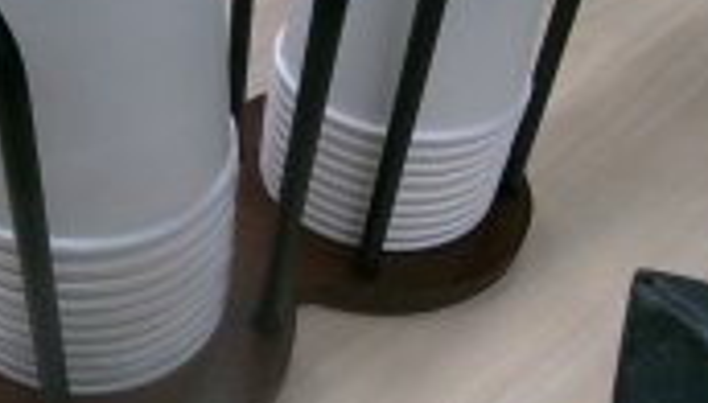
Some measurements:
Question: What's the camera's distance to the surface at (x=323, y=47)? Roughly is fine. Tell me briefly.
Answer: 7 inches, roughly.

Question: Hey, which is nearer the camera, the surface at (x=96, y=351) or the surface at (x=413, y=392)? Tell me briefly.
Answer: Should be the surface at (x=96, y=351).

Question: i need the depth for the surface at (x=545, y=351)
Roughly is fine. Tell me briefly.
Answer: About 11 inches.

Question: From the viewpoint of this shot, is the surface at (x=586, y=18) under 30 inches away? Reply YES or NO.
Answer: YES

Question: Find the distance between the surface at (x=302, y=363) and the camera. Roughly is fine. Tell me briefly.
Answer: About 10 inches.

Question: What distance separates the surface at (x=376, y=162) from the camera? Roughly is fine. Tell me briefly.
Answer: About 10 inches.

